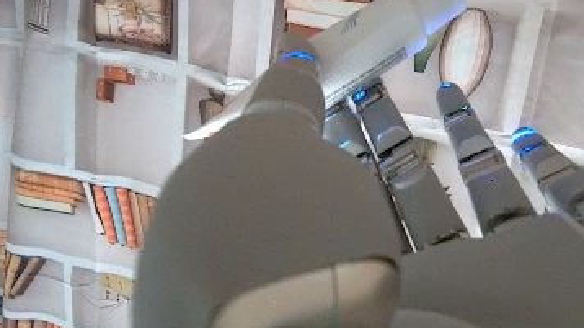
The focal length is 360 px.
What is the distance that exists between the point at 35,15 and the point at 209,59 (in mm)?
318

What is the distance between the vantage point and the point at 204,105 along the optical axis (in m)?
0.59

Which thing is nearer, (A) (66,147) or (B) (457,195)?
(B) (457,195)

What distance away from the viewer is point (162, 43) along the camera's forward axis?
1.987 feet

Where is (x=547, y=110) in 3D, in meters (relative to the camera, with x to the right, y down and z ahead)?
(0.314, -0.060, 0.394)

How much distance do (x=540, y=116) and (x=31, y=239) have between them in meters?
0.88

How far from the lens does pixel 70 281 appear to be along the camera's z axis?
2.510 ft

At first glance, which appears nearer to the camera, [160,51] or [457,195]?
[457,195]

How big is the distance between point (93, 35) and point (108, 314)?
0.47 m

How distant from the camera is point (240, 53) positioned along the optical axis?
1.750 feet

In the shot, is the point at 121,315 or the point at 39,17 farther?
the point at 121,315

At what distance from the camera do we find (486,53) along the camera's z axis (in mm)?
403

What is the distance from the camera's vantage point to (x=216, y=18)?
1.795ft

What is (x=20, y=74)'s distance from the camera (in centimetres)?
69.9

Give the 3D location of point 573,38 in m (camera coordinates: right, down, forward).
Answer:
(0.328, -0.135, 0.366)

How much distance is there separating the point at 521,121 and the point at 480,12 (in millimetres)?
135

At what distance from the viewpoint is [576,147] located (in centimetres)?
37.6

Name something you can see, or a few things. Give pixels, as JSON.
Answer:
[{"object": "toothpaste tube", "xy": [379, 33]}]
